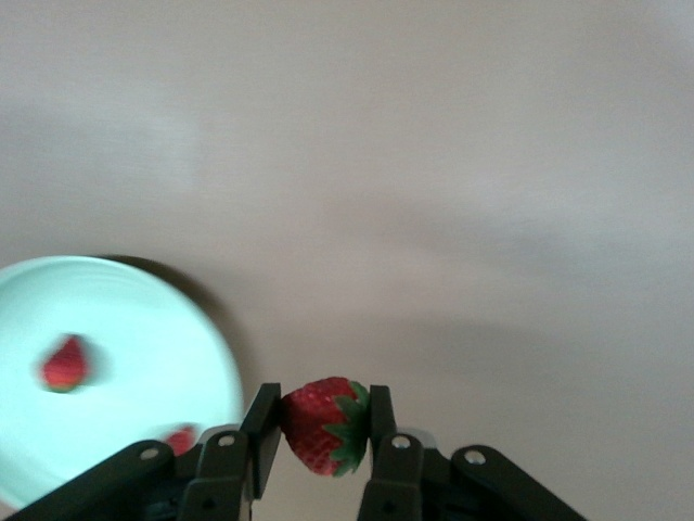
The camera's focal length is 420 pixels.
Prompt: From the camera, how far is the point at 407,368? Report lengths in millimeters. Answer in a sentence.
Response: The depth is 313 mm.

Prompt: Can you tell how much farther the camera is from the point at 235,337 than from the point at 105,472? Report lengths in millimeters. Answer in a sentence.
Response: The point at 235,337 is farther by 204 mm.

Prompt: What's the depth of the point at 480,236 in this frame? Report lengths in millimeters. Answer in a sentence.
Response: The camera is 297 mm from the point at 480,236.

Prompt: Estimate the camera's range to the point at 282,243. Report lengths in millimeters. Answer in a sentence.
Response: The depth is 293 mm.

